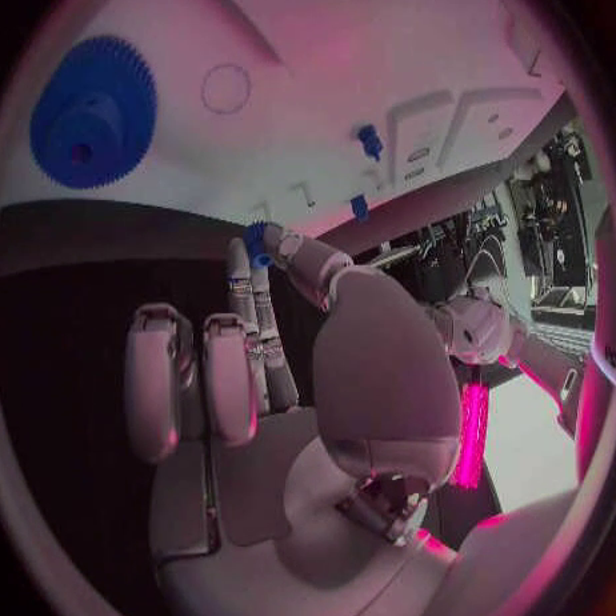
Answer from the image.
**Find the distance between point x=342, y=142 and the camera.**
11.4 cm

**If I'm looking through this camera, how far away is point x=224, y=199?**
13.1 cm

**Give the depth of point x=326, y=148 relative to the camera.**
11.8 cm

